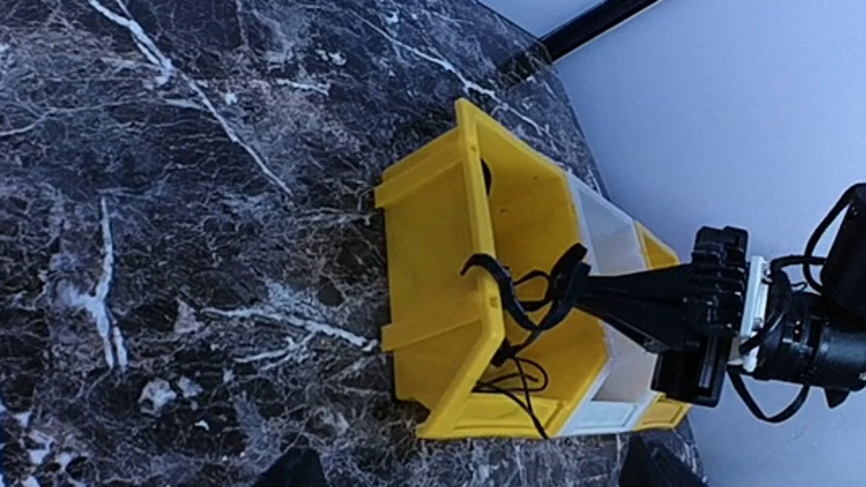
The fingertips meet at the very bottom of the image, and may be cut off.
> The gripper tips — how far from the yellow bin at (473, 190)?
Approx. 20.8 centimeters.
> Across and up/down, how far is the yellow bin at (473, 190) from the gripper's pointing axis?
Right by 0.2 centimeters / down by 3.7 centimeters.
